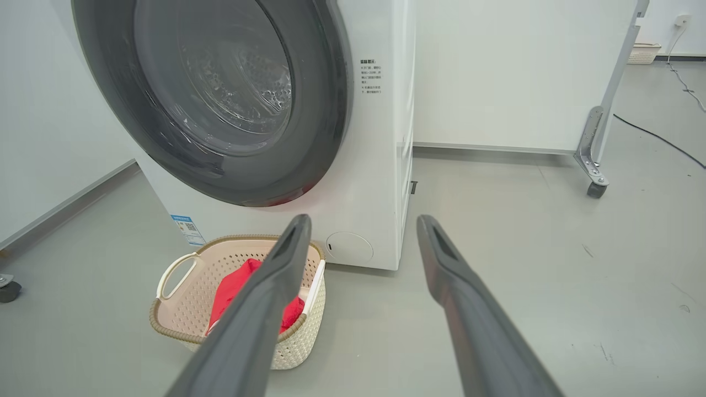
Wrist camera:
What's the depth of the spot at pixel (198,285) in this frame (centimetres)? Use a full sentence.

In camera coordinates, the spot at pixel (198,285) has a depth of 52.8 cm.

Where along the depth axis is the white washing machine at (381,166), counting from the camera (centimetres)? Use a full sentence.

The camera's distance to the white washing machine at (381,166) comes out to 44.3 cm.

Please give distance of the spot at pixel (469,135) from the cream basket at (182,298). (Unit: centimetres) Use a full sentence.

Between the spot at pixel (469,135) and the cream basket at (182,298), the distance is 95.0 cm.

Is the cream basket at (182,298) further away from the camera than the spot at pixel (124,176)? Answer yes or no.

no

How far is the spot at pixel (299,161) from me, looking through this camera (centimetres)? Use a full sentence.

The spot at pixel (299,161) has a depth from the camera of 42.9 cm.

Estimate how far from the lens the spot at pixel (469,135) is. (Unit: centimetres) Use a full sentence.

The z-distance from the camera to the spot at pixel (469,135) is 95.7 cm.

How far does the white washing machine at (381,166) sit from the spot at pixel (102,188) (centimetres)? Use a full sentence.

The distance of the spot at pixel (102,188) from the white washing machine at (381,166) is about 122.1 cm.

